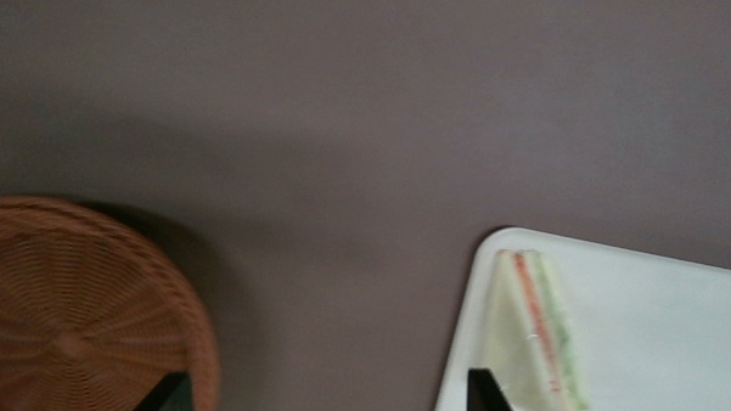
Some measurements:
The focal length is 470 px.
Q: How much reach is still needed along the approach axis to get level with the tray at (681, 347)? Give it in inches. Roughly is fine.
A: Approx. 11 inches.
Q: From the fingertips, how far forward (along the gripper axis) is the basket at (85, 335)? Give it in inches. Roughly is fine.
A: Something like 11 inches.
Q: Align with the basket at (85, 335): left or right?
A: I'd say left.
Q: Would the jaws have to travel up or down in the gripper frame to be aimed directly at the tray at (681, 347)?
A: For pointing at the tray at (681, 347), the required vertical shift in the gripper's own frame is down.
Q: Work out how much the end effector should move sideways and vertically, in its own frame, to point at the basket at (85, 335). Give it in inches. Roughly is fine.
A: Shift 11 inches to the left and 4 inches down.
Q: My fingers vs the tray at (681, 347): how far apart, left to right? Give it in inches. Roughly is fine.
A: 12 inches to the right or so.
